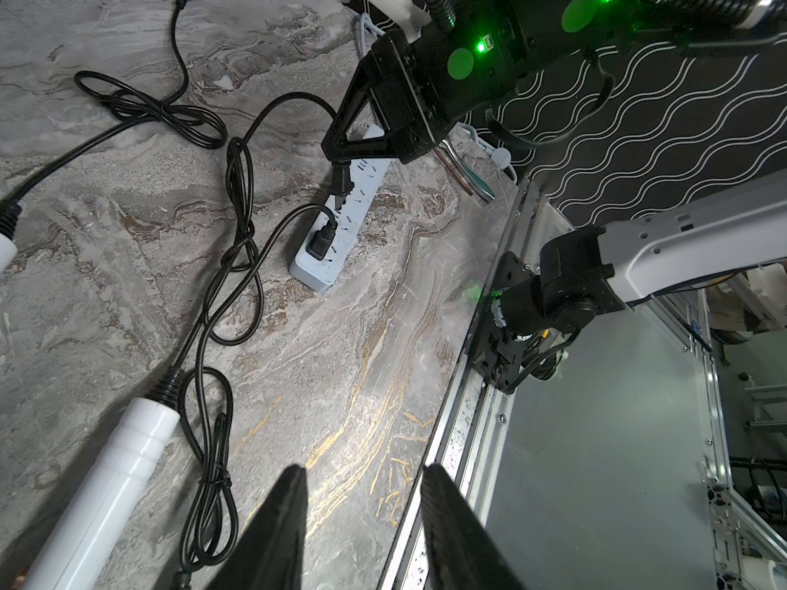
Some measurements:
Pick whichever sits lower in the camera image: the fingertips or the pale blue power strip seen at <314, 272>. the fingertips
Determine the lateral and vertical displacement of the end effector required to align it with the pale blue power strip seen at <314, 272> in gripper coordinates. left by 50 mm / down by 46 mm
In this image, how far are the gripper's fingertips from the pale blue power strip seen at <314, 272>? 246 mm
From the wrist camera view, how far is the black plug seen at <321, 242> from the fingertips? 253 mm
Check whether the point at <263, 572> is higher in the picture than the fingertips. no
